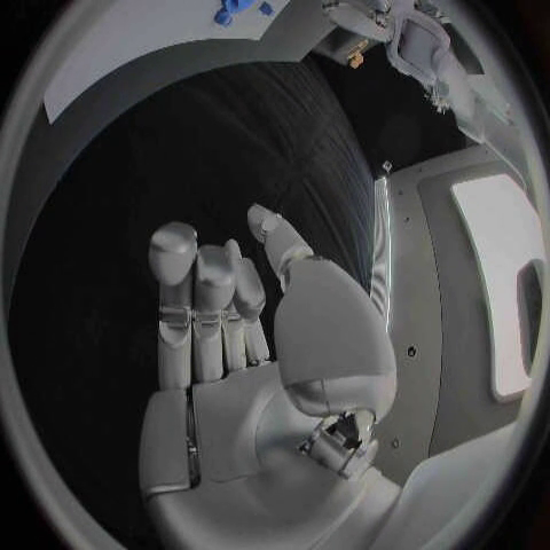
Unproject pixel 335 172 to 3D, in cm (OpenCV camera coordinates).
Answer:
(60.7, -76.5, 126.4)

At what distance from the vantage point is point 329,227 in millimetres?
1144

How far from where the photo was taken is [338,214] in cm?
125.4

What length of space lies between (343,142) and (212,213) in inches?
68.31

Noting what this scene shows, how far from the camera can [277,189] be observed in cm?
83.1

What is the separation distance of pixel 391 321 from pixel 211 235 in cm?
193.0

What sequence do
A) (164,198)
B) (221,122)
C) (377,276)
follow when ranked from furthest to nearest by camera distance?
1. (377,276)
2. (221,122)
3. (164,198)

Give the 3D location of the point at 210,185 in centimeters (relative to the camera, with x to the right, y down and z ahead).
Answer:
(-25.1, -30.0, 58.3)

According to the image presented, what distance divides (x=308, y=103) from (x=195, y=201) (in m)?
1.323

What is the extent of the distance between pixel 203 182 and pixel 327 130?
1372 mm

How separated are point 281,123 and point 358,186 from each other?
1.277 m

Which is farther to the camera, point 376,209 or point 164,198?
point 376,209

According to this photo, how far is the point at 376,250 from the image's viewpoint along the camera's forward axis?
72.20 inches

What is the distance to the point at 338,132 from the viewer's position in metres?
1.407

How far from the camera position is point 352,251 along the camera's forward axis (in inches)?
55.07

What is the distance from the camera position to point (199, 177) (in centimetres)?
55.2

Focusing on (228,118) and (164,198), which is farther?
(228,118)

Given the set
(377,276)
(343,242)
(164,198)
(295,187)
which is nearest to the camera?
(164,198)

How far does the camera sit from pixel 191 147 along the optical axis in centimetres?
52.0

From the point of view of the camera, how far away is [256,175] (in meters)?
0.737

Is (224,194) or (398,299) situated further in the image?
(398,299)

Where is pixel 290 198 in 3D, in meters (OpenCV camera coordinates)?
(0.122, -0.366, 0.892)

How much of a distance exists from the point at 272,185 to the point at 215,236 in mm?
412
